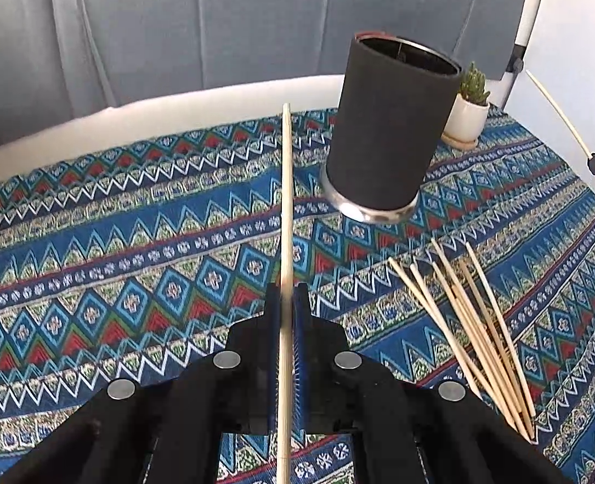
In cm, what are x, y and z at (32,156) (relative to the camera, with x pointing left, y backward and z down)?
(42.0, -40.2, -12.6)

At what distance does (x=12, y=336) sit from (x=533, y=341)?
47.5 cm

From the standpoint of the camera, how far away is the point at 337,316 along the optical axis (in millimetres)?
265

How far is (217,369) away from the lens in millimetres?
75

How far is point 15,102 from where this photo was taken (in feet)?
1.081

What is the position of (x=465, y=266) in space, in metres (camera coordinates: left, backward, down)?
(-0.169, -0.309, 0.028)

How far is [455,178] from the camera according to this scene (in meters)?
0.406

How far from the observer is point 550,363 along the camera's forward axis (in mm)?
246

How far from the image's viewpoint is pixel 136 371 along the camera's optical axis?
21.6 cm

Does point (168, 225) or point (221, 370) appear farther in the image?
point (168, 225)

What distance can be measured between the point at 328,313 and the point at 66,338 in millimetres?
217

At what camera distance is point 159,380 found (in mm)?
215

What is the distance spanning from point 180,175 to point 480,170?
1.304 ft

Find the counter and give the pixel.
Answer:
(38, 237)

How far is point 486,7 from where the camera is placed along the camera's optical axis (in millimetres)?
527

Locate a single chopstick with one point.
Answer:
[285,237]

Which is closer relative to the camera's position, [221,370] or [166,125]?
[221,370]

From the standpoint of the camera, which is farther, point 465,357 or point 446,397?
point 465,357

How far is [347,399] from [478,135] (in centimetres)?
50.9
